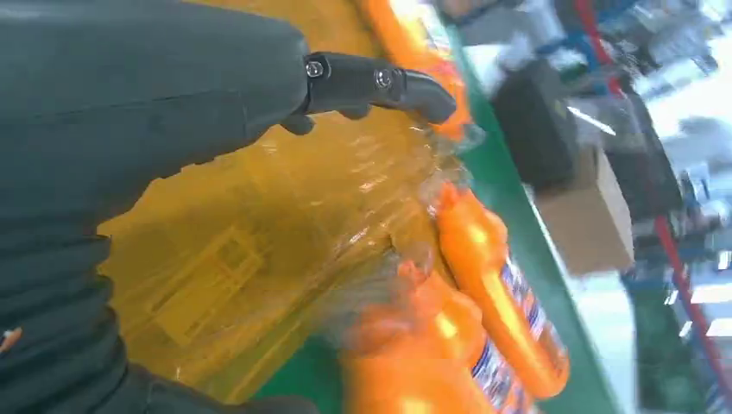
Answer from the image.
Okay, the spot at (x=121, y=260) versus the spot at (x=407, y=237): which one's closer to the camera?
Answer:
The closer one is the spot at (x=121, y=260).
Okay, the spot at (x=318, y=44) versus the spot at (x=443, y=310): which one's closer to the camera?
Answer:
The closer one is the spot at (x=443, y=310).
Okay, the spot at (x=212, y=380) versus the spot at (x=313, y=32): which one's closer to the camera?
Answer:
The closer one is the spot at (x=212, y=380).
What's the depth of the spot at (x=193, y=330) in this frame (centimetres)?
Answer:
20.7 cm or so.
